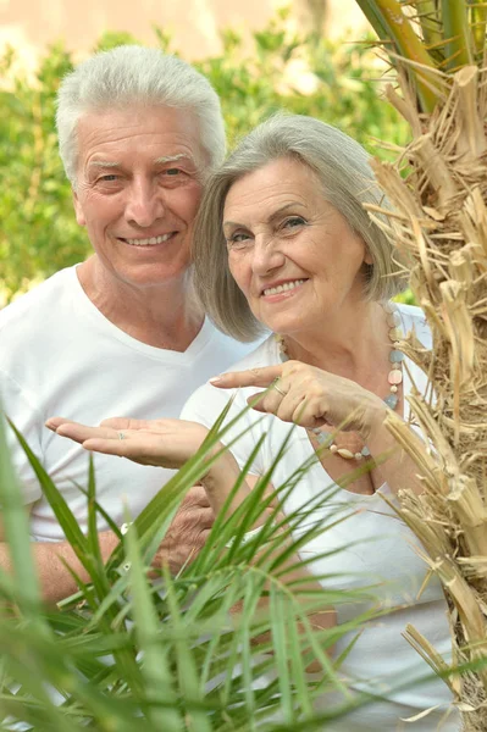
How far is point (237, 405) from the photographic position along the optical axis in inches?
98.0

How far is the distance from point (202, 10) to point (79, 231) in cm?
431

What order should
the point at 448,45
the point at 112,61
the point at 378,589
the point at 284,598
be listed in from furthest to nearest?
the point at 112,61
the point at 378,589
the point at 448,45
the point at 284,598

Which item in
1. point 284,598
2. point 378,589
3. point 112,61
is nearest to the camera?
point 284,598

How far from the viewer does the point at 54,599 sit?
8.16ft

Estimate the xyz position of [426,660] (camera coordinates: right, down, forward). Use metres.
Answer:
(0.32, 0.51, 1.90)

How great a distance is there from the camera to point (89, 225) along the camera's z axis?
276 centimetres

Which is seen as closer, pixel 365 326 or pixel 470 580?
pixel 470 580

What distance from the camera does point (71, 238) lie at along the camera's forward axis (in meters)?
5.97

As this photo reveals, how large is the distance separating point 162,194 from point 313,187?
16.6 inches

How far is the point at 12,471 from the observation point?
0.92 metres

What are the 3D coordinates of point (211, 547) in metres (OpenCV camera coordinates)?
(-0.04, 0.23, 1.40)

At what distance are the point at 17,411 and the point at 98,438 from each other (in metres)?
0.70

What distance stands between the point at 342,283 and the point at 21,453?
33.1 inches

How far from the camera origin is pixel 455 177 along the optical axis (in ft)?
5.75

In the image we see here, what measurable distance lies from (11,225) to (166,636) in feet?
17.0

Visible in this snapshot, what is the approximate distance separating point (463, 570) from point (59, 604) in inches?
28.9

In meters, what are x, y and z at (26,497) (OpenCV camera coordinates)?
(-0.51, 0.31, 2.56)

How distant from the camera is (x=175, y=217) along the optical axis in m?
2.72

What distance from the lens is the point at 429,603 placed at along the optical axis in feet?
7.64

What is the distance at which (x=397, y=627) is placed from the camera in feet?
7.62

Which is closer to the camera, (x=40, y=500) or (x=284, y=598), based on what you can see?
(x=284, y=598)
